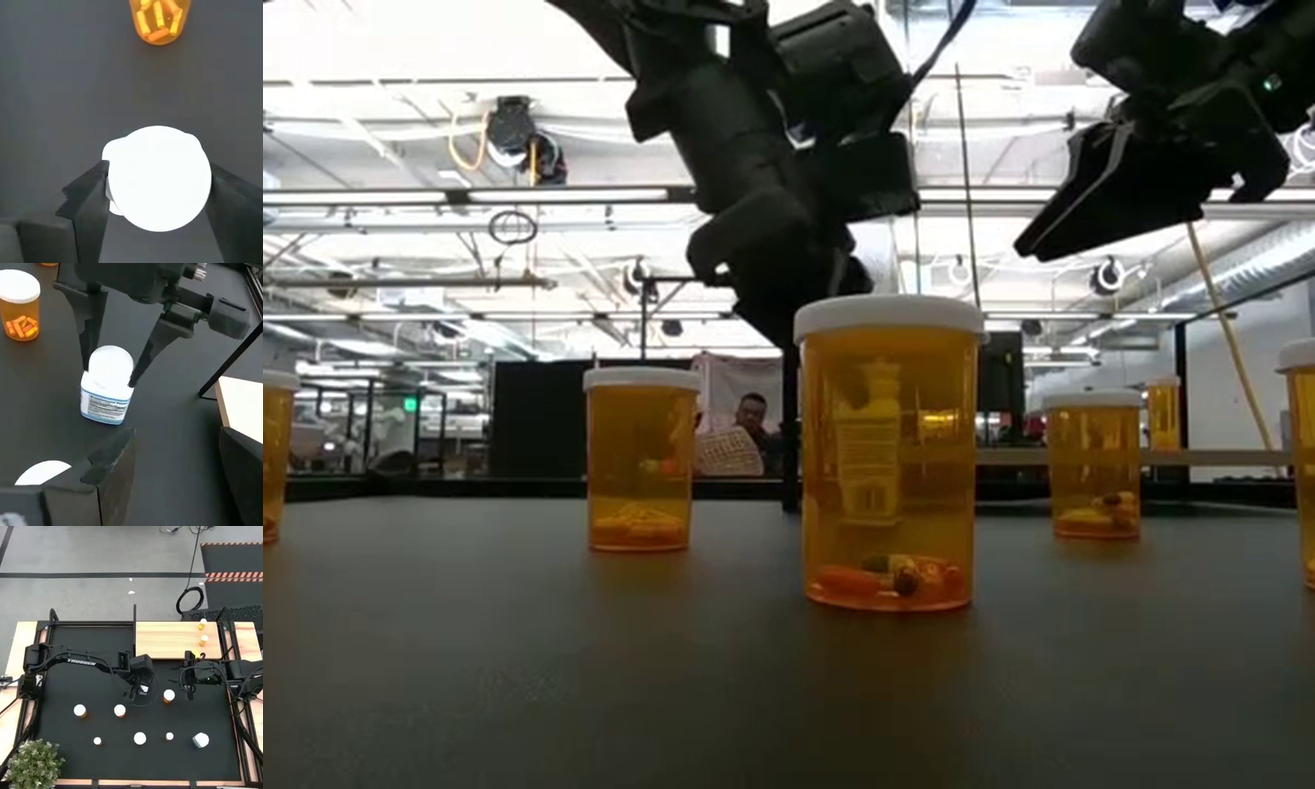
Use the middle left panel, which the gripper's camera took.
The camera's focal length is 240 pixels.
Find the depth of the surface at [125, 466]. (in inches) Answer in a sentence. Seen from the camera, the surface at [125, 466] lies at a depth of 3.3 in.
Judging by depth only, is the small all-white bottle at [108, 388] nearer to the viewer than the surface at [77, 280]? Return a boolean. false
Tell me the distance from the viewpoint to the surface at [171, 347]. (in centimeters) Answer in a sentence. The surface at [171, 347] lies at roughly 36.7 cm from the camera.
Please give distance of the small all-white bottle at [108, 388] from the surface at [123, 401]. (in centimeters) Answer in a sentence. The direct distance between the small all-white bottle at [108, 388] and the surface at [123, 401] works out to 2.2 cm.
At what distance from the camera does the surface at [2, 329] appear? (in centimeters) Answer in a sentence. The camera is separated from the surface at [2, 329] by 30.3 cm.
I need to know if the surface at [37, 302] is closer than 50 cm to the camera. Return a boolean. true
